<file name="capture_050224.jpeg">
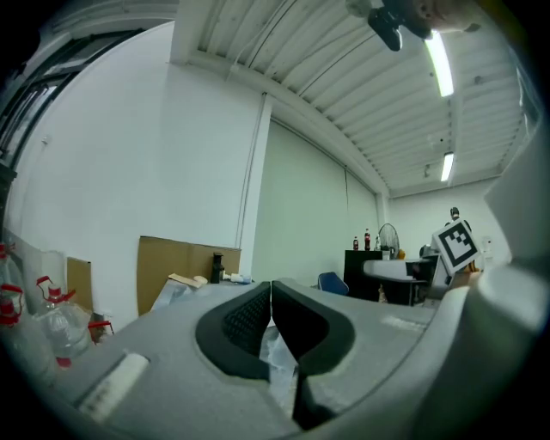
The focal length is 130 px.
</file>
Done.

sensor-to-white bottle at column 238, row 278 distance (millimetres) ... 701
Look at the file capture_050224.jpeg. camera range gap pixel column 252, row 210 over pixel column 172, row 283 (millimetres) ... 411
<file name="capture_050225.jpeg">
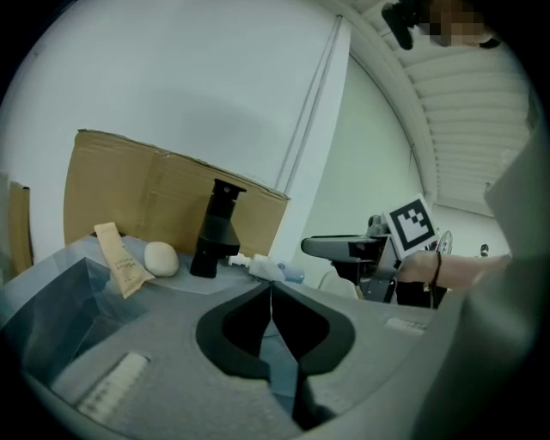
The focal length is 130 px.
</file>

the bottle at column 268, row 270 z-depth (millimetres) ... 257
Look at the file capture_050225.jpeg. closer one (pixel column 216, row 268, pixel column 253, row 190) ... pixel column 216, row 268
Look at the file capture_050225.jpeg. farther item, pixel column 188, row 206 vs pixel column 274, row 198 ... pixel column 274, row 198
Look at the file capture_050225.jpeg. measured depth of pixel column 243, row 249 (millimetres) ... 306
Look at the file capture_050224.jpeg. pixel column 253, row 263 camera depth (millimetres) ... 1065
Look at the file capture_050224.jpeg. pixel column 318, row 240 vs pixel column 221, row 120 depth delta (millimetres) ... 653
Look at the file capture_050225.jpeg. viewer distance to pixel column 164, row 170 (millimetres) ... 207
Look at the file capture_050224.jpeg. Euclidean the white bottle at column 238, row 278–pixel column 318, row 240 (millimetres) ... 1126
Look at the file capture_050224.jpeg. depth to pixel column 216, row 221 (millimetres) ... 788
